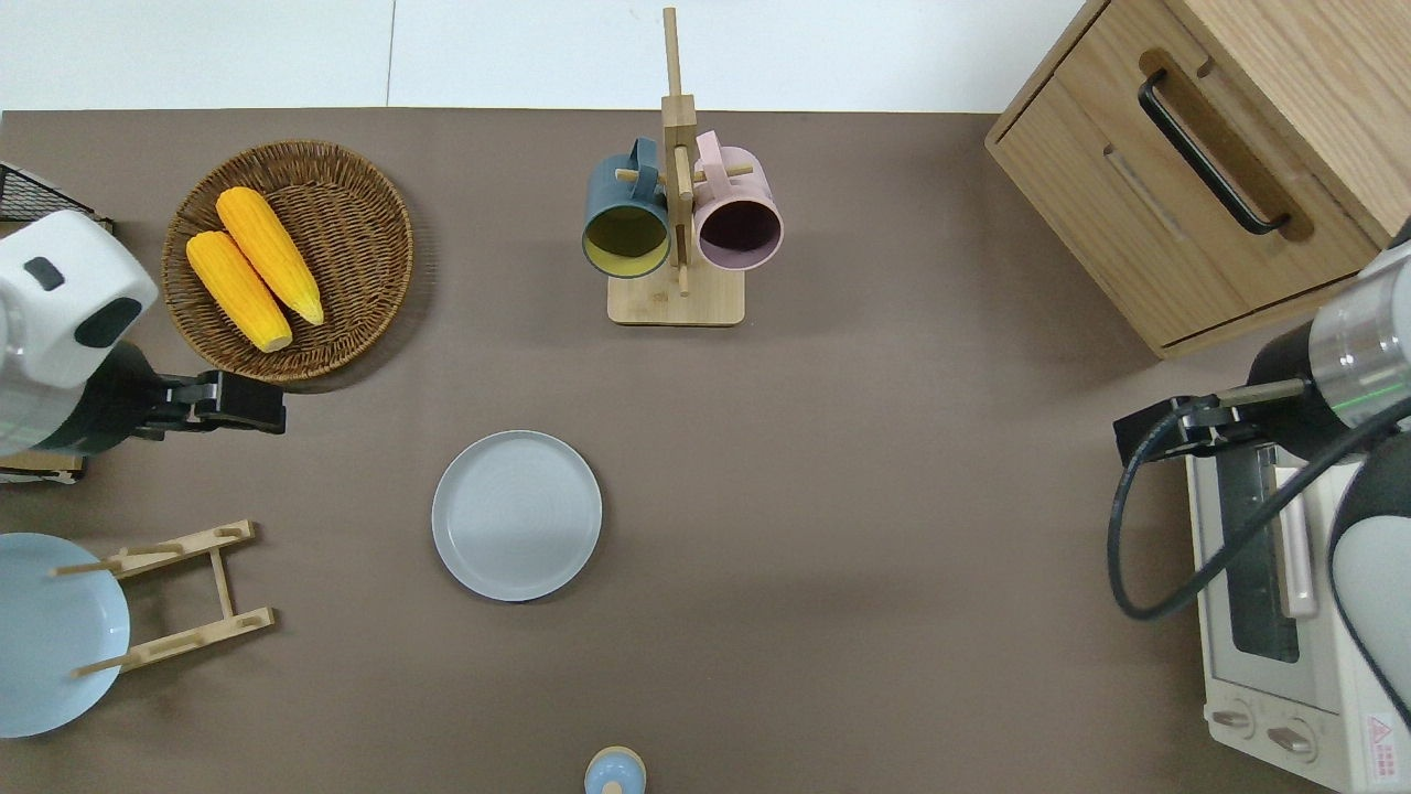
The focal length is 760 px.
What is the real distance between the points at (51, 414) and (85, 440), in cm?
4.6
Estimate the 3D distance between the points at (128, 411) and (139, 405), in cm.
0.7
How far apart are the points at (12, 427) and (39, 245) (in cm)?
9.2
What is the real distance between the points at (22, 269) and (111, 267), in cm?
3.8
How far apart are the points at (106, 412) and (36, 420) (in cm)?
4.2
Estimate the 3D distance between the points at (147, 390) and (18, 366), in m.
0.089
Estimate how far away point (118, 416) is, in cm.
43.2
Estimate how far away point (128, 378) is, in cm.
43.4
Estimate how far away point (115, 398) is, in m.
0.426
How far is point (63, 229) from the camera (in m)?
0.390
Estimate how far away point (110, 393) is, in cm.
42.3
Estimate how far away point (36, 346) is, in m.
0.366
